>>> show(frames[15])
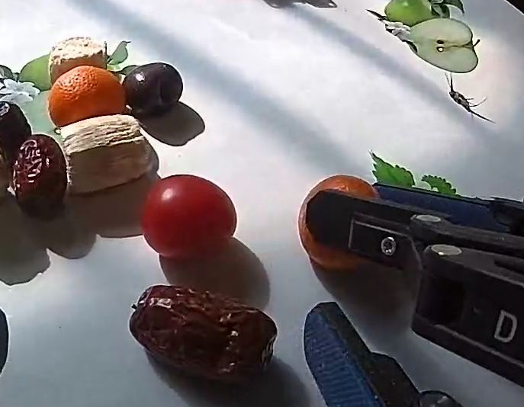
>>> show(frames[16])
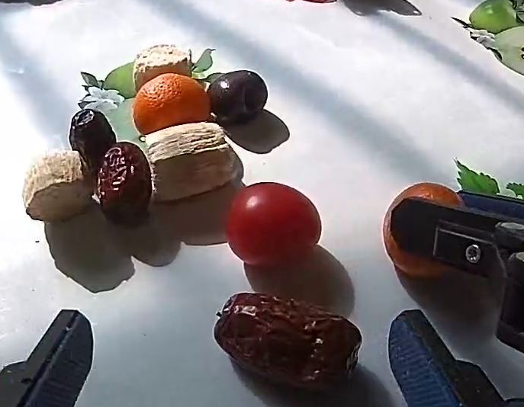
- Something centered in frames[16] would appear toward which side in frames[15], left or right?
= left
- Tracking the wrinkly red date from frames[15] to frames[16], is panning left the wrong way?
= yes
